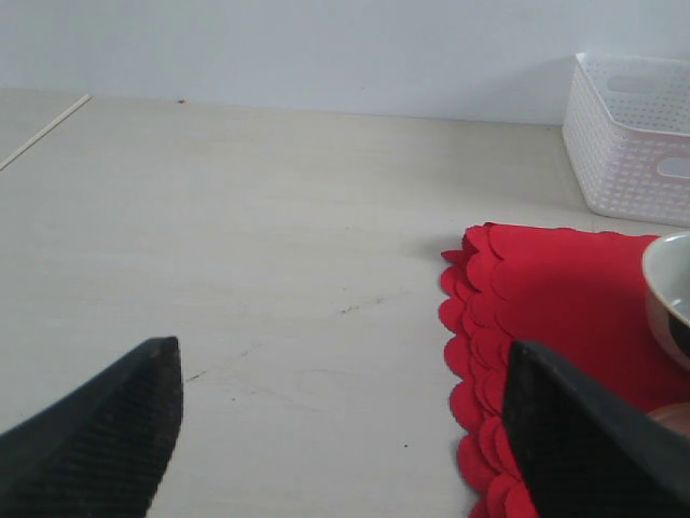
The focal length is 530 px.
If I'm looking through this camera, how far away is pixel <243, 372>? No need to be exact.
~30cm
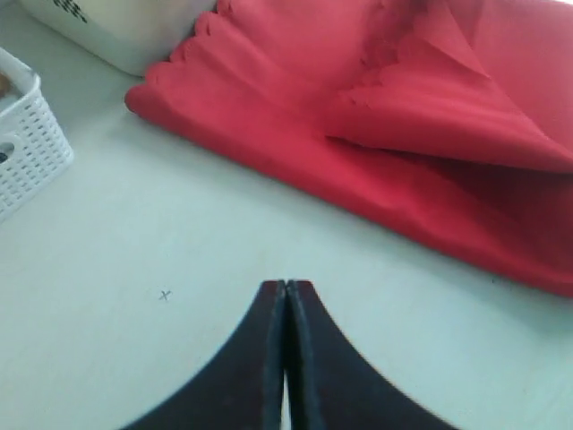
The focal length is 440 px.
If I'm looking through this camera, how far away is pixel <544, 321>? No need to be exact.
~31cm
